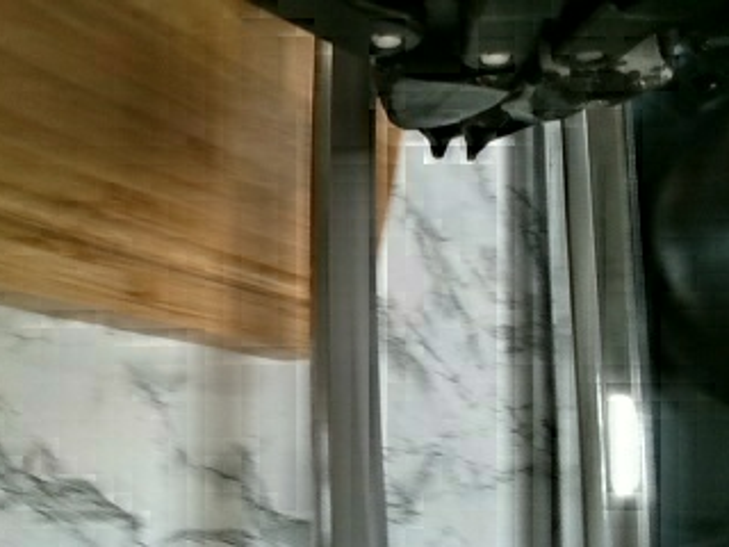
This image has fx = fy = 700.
**If you stretched a string from pixel (151,493) straight to pixel (35,119), how long would it be?
Options: 5 cm | 10 cm | 3 cm**
10 cm

**Quick one: pixel (144,37) nearer the lens than pixel (618,372)?
Options: No | Yes**
Yes

**Does pixel (151,493) sit beyond the 40 cm mark from the camera?
Options: No | Yes**
No

**Determine the distance from pixel (146,121) to pixel (618,372).
Options: 2 cm | 22 cm | 10 cm | 5 cm**
22 cm

**Does the camera see pixel (35,119) from a shorter distance than pixel (561,456)?
Options: Yes | No**
Yes

**How much extra depth does pixel (215,402) have over pixel (146,121) (centimetres)? No need to be exact.**
3 cm

